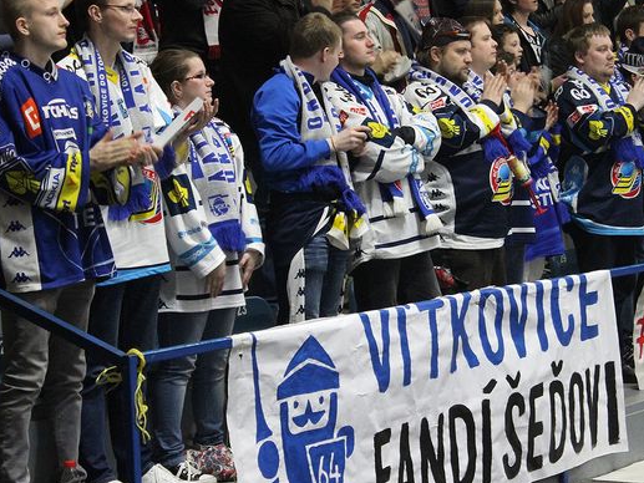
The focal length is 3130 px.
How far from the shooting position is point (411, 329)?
1244 cm

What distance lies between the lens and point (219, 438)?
13.7 meters

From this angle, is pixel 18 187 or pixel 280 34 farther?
pixel 280 34

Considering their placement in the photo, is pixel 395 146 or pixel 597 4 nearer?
pixel 395 146

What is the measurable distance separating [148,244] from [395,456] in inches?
52.6

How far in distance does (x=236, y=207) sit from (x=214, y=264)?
0.62 meters

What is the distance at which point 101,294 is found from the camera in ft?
40.7

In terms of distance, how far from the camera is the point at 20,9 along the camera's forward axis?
11.8 meters

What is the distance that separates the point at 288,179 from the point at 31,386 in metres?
3.54

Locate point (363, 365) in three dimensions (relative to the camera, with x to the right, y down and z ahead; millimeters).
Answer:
(156, 470, 11860)

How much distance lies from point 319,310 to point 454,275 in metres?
2.10

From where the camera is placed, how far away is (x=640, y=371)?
16664 mm

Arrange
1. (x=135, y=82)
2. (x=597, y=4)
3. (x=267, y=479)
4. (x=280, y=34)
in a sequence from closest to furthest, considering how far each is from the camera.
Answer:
(x=267, y=479) < (x=135, y=82) < (x=280, y=34) < (x=597, y=4)

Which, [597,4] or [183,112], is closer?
[183,112]

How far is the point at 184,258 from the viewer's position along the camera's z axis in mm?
13277

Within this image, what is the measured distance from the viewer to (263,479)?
35.7ft

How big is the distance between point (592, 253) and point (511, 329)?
5214mm

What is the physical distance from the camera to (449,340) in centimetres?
1285

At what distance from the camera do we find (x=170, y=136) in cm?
1229

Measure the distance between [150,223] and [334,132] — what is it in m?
2.48

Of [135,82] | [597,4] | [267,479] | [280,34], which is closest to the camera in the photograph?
[267,479]

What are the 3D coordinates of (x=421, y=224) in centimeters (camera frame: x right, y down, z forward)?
(49, -8, 1550)

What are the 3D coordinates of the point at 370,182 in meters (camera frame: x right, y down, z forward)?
(0.24, -0.29, 15.41)
